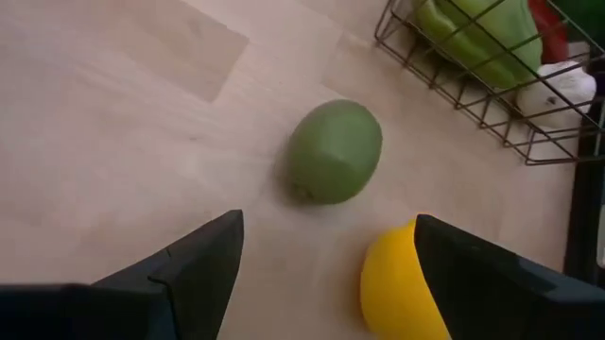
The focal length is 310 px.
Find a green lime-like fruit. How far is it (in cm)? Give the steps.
Pixel: (335, 152)
Edge pixels: (333, 100), (333, 204)
Apparent size = 204 - 100 = 104 px
Real size: about 5.7 cm
Distance = focal length * real size / apparent size = 310 * 5.7 / 104 = 17.0 cm
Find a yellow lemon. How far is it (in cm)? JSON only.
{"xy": [397, 289], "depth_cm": 15.8}
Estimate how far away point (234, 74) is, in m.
0.192
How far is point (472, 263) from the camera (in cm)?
7.6
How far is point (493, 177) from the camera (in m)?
0.240
